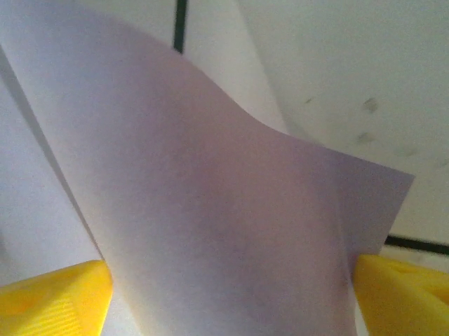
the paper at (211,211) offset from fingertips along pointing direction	13 mm
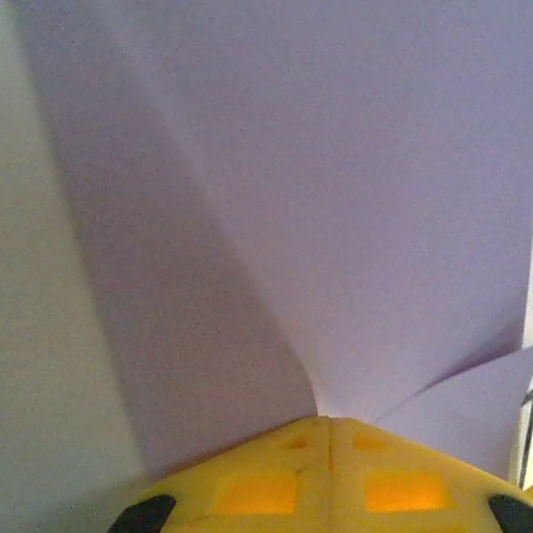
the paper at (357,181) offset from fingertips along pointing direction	12 mm
